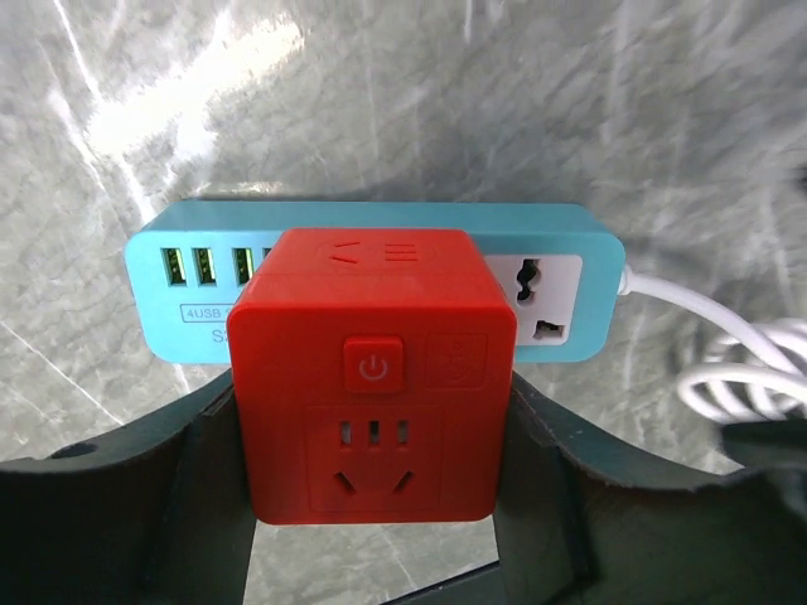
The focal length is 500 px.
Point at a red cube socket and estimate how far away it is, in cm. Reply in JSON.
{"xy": [371, 337], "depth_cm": 9.9}
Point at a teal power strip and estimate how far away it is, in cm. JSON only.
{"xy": [192, 259], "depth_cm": 15.7}
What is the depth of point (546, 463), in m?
0.08
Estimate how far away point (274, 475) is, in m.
0.11
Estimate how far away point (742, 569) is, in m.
0.04
